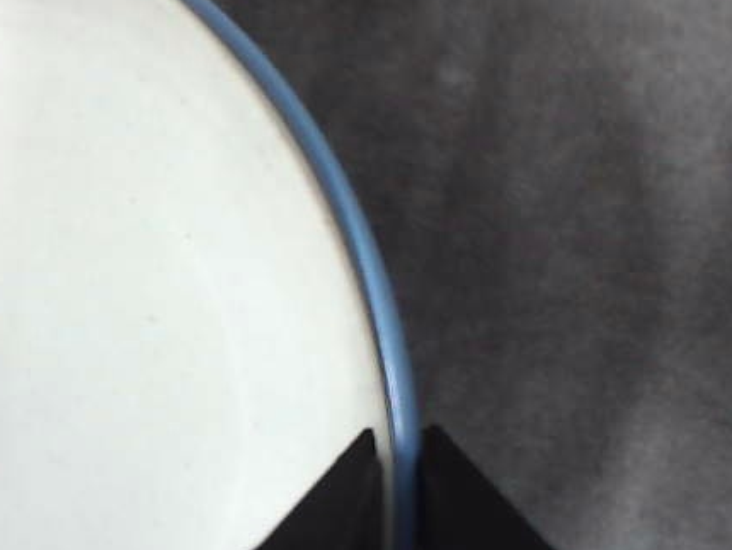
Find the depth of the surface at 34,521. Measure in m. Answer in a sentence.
From the lens, the surface at 34,521 is about 0.167 metres away.
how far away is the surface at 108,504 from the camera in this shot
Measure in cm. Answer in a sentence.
The estimated depth of the surface at 108,504 from the camera is 15.7 centimetres.
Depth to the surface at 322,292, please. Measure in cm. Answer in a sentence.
The estimated depth of the surface at 322,292 from the camera is 12.7 centimetres.
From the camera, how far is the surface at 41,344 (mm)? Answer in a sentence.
The distance between the lens and the surface at 41,344 is 162 millimetres.
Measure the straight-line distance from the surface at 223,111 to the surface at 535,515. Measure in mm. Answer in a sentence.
The estimated distance from the surface at 535,515 to the surface at 223,111 is 114 millimetres.
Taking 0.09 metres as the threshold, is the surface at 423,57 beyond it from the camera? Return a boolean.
true
